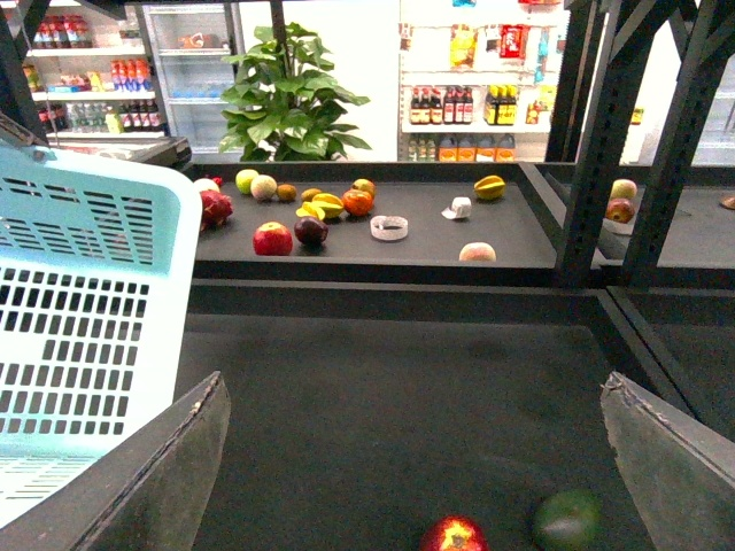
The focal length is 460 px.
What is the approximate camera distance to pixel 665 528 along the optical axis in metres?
0.081

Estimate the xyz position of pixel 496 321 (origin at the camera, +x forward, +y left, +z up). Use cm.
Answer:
(84.9, -23.8, -7.6)

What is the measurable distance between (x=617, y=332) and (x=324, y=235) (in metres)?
0.686

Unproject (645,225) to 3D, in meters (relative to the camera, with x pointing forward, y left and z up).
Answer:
(0.801, -0.490, 0.098)

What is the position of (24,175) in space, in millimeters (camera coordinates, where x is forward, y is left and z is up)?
(360, 273, 84)

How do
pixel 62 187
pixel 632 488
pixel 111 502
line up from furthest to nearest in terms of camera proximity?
pixel 62 187 > pixel 632 488 > pixel 111 502

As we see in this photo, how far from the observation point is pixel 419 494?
0.566 meters

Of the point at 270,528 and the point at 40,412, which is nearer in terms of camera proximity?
the point at 40,412

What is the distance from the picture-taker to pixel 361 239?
3.872 feet

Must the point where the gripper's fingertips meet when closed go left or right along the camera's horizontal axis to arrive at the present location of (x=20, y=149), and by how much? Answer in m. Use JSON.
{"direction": "left", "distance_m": 0.269}

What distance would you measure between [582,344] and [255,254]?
2.402 feet

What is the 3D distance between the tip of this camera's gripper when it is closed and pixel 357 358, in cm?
69.0

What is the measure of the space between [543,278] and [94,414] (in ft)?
2.543

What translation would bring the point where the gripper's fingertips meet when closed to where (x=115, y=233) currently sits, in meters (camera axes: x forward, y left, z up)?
(0.330, 0.248, 0.068)

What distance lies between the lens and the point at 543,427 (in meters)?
0.644

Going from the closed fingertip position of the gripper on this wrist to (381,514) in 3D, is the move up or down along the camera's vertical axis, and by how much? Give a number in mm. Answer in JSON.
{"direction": "down", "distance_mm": 258}

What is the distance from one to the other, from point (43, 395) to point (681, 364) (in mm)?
879

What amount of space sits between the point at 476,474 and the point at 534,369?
0.759ft

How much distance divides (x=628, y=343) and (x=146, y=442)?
30.87 inches

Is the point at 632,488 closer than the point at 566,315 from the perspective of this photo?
Yes

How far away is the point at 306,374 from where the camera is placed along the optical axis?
0.752 meters

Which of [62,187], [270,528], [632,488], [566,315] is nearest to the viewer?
[632,488]

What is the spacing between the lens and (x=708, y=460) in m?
0.071

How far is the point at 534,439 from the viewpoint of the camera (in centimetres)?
62.8

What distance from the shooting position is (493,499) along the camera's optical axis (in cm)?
55.4

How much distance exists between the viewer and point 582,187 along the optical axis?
2.488 ft

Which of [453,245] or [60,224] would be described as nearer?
[60,224]
